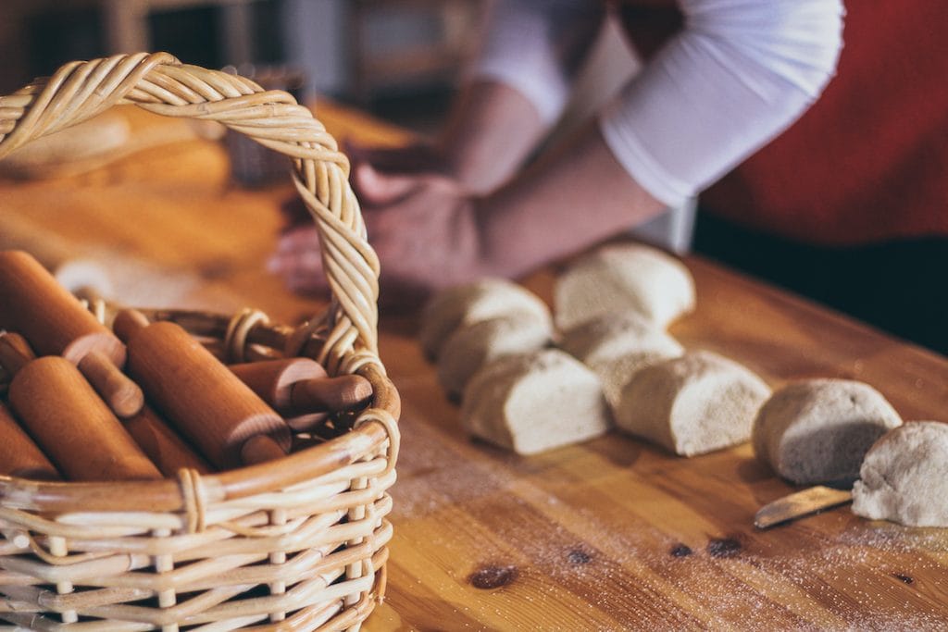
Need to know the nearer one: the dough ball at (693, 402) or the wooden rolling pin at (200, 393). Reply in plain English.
Comparing how far the dough ball at (693, 402) and the wooden rolling pin at (200, 393) are from the camera, the nearer is the wooden rolling pin.
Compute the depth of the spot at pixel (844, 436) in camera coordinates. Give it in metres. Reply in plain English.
From where the picture was taken, the spot at pixel (844, 436) is about 1.16 m away.
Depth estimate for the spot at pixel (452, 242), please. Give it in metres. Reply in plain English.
The camera is separated from the spot at pixel (452, 242) by 1.48 m.
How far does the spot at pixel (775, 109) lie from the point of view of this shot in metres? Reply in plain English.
The camera's distance to the spot at pixel (775, 109) comes out to 1.35 m.
